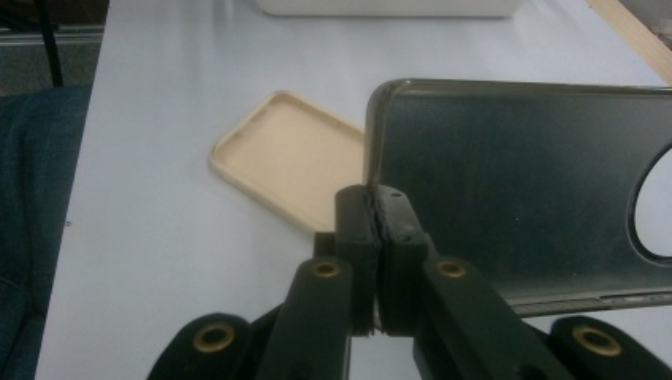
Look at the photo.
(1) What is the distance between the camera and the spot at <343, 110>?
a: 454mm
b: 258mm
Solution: b
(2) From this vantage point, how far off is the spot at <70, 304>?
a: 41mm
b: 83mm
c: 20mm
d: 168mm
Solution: d
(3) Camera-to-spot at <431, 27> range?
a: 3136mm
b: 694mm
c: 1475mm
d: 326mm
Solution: d
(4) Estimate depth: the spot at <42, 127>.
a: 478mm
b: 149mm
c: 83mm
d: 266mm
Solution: d
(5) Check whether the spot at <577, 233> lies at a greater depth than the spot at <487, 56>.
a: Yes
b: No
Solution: b
